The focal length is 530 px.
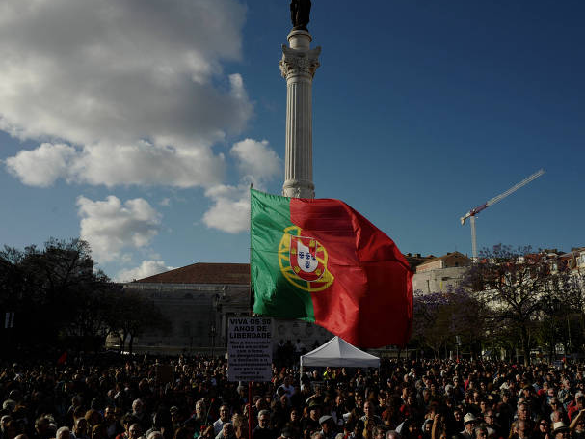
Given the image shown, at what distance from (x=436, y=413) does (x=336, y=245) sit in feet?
11.0

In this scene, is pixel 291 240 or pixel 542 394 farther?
pixel 542 394

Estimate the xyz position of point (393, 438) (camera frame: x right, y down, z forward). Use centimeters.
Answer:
(119, 257, 615)

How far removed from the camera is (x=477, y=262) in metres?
36.5

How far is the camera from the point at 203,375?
18.1 m

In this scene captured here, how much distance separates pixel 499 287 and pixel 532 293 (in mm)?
3999

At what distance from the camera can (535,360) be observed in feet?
142

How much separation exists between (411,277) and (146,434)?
5075mm

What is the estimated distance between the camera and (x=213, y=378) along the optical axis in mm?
17541

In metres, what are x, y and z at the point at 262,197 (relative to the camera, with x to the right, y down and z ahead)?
(-0.59, -0.44, 10.48)

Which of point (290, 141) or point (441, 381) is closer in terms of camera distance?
point (441, 381)

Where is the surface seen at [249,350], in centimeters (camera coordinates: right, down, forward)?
(-58, 175, 704)

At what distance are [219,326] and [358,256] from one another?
236 feet

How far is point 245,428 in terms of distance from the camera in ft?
24.5

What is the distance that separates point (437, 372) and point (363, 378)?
5.04 meters

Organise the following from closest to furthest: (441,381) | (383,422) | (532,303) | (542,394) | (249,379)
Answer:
(249,379) < (383,422) < (542,394) < (441,381) < (532,303)

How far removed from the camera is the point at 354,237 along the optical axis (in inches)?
383

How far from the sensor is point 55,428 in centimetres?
788

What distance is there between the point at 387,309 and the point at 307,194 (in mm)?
27426

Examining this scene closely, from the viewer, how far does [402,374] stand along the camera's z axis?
2065 centimetres

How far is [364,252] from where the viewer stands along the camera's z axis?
9.58m

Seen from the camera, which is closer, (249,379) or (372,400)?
(249,379)

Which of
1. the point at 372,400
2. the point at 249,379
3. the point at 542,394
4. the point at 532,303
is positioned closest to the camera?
the point at 249,379
